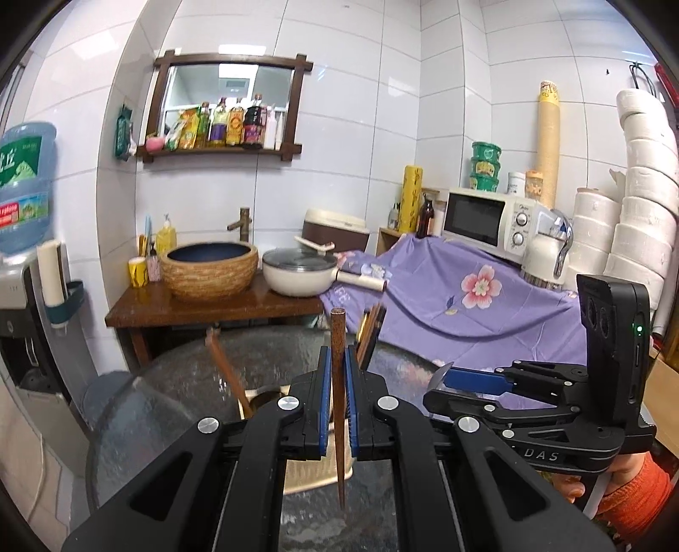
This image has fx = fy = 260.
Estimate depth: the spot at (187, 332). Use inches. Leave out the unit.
40.8
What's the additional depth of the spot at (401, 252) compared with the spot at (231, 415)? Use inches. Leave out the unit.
31.1
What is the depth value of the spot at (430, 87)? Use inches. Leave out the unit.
44.8
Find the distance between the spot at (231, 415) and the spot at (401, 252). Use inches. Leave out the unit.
39.6
